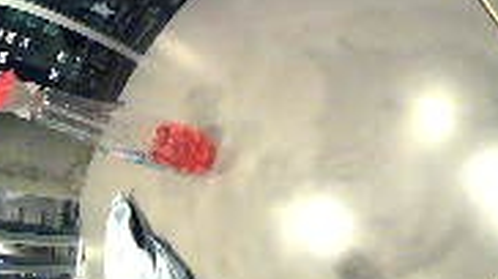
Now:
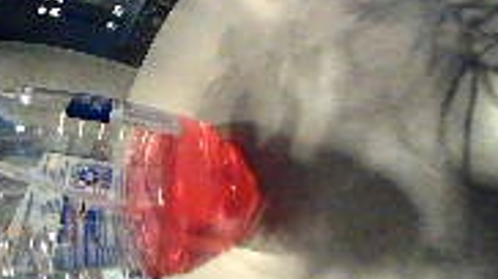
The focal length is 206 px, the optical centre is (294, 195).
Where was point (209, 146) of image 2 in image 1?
[196, 132]
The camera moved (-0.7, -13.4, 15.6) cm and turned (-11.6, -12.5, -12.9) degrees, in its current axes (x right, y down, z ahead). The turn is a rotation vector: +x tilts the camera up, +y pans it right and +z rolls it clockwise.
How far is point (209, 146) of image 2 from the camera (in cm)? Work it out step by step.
Same point in image 1: (196, 132)
Lens distortion: too large to triangulate
Depth by eye: about 9.6 cm
